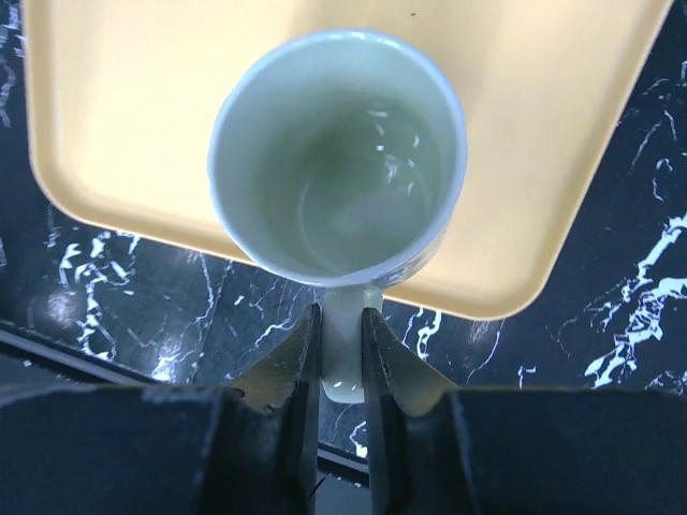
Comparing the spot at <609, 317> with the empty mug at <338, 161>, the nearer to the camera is the empty mug at <338, 161>.
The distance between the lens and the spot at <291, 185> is 185 millimetres.
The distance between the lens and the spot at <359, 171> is 193 millimetres.
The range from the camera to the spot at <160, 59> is 226 millimetres.
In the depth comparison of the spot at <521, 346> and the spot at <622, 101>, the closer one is the spot at <622, 101>.
